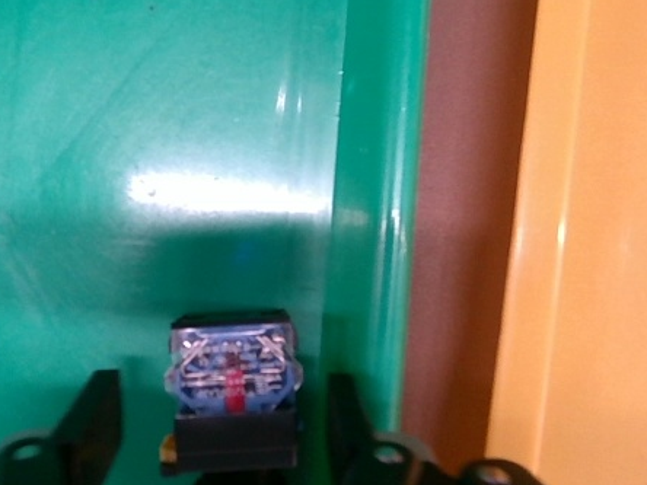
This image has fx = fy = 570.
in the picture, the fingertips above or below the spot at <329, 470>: above
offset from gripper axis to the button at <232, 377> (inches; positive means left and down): -0.1, -0.5
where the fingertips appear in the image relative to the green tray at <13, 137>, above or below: below
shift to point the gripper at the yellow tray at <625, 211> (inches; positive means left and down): -5.0, -2.1
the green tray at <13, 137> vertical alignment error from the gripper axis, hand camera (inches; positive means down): -3.0
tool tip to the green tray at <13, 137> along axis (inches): 1.1
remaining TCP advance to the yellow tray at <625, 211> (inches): 0.9
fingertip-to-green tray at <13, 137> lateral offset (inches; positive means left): 2.8
